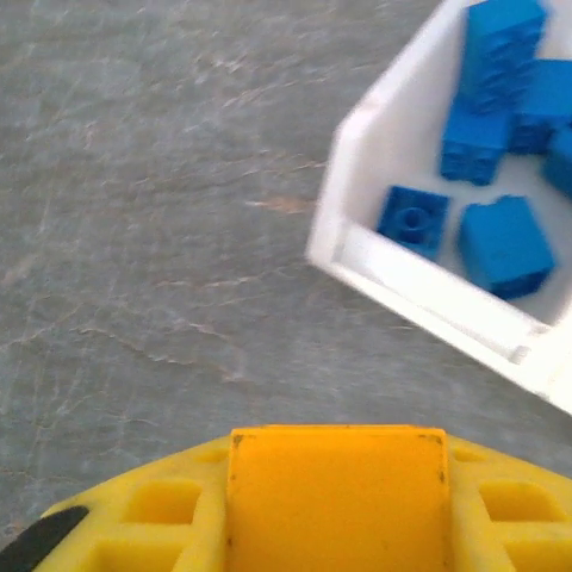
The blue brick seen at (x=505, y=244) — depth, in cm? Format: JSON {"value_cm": 20.8}
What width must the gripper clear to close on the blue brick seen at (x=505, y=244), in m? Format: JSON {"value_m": 0.039}
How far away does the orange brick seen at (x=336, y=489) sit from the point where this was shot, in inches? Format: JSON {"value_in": 2.6}
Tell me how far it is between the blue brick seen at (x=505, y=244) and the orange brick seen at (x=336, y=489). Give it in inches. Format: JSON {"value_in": 6.6}
